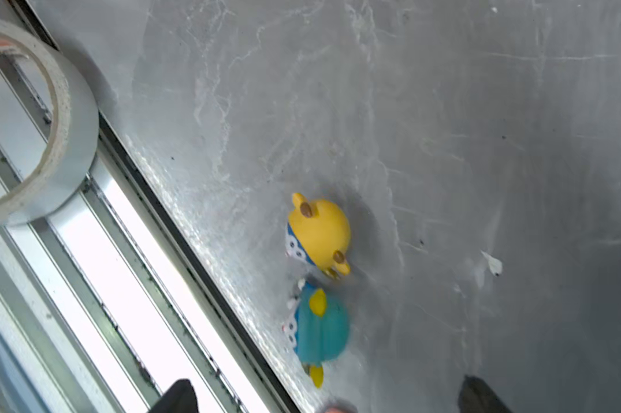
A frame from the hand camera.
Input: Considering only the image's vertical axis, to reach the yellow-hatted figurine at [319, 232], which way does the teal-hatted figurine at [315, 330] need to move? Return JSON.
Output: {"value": "up"}
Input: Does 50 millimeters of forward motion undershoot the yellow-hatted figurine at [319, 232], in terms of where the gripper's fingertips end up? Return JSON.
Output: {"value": true}
